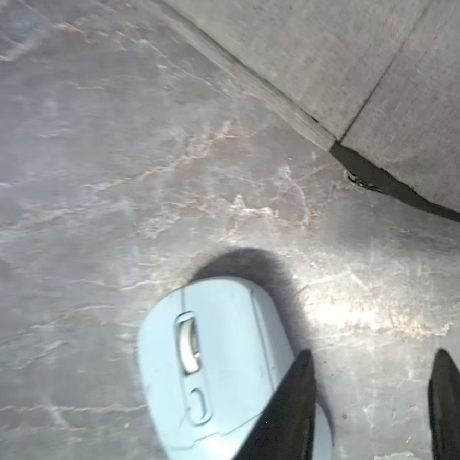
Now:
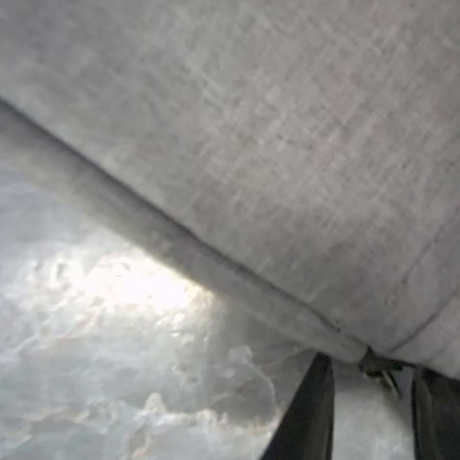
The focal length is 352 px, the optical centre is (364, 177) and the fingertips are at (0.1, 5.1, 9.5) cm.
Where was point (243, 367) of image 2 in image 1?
[285, 179]
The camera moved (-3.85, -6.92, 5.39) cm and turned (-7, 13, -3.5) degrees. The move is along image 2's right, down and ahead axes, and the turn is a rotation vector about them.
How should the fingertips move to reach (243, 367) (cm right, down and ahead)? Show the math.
Match in image 1: (285, 179)
Lens distortion: small
With the camera's turn undone = (285, 179) rotated by (7, -13, 3.5) degrees = (195, 126)
Parallax in y = 126 - 367 = -241 px
Pixels from centre = 126 - 177 = -51 px
Depth = (focal length · move down - pixels from centre · move ahead) / parallax = (352 · (-6.92) - (-51) · 5.39) / (-241) = (-2435.84 - (-274.89)) / (-241) = -2160.95 / (-241) = 9.0 cm
Right of the camera ≈ -3.1 cm
Down from the camera ≈ 4.5 cm
From the fingertips = (right, down, depth) - fingertips = (-3.1, 4.5, 9.0) - (0.1, 5.1, 9.5) = (-3.2, -0.6, -0.5) cm
Between the fingers? maybe
